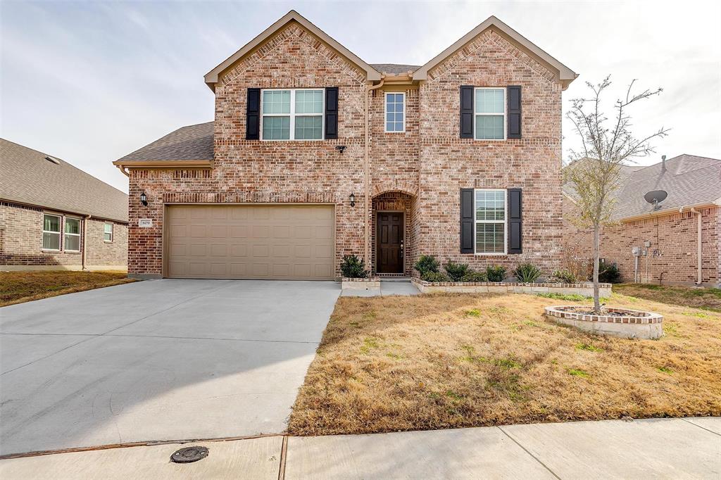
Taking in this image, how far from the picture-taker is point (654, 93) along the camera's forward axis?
6.37m

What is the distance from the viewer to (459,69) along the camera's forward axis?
1127 centimetres

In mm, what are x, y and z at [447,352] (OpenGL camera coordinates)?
(1044, -1356, -4605)

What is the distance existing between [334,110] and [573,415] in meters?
9.96

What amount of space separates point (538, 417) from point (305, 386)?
80.6 inches

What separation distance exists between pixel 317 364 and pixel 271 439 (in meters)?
1.42

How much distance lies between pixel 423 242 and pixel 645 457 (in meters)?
8.59

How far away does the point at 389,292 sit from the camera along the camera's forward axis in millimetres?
9469

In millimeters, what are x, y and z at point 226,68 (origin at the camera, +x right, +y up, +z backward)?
(-4001, 5114, -11445)

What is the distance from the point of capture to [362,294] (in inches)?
356

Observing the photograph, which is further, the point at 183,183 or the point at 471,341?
the point at 183,183

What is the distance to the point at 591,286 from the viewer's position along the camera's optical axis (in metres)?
9.70

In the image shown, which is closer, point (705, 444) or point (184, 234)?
point (705, 444)

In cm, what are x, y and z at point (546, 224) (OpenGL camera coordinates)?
(538, 44, -1109)

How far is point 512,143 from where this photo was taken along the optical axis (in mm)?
11156

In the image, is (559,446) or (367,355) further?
(367,355)

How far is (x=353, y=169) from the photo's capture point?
36.8 feet

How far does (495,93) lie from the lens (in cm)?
1133

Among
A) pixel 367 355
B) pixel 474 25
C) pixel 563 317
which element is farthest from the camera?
pixel 474 25

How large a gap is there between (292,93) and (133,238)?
21.1ft

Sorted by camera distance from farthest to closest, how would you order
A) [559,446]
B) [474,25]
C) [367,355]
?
1. [474,25]
2. [367,355]
3. [559,446]

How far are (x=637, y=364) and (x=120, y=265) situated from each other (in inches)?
923

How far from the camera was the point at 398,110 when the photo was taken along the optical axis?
38.1ft
